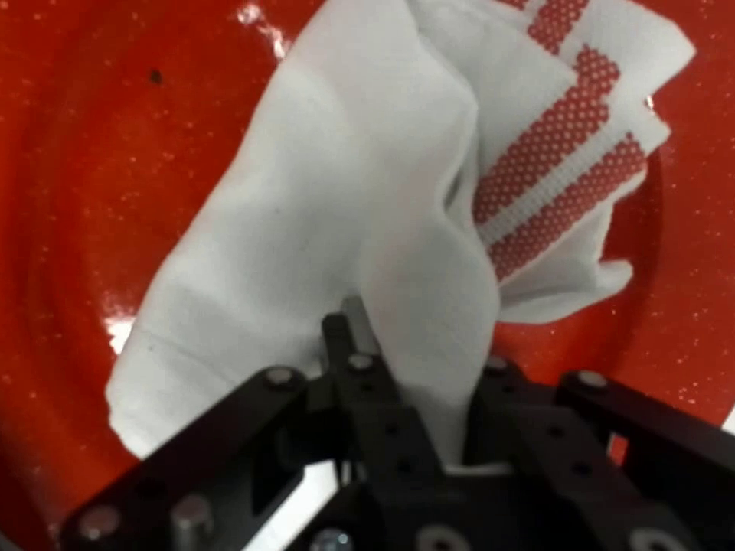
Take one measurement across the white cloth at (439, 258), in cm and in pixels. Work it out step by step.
Physical size ≈ 10.2 cm
Opposite edges: (242, 143), (547, 322)
Size in pixels = √((547 - 242)² + (322 - 143)²) = 354 px
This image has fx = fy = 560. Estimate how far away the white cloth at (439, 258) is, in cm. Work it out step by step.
Depth = focal length × physical size / size in pixels = 560 × 10.2 / 354 = 16.1 cm
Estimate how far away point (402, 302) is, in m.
0.131
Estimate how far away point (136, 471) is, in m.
0.091
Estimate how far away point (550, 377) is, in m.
0.197
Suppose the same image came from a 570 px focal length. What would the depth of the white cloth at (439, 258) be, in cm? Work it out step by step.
Depth = focal length × physical size / size in pixels = 570 × 10.2 / 354 = 16.4 cm
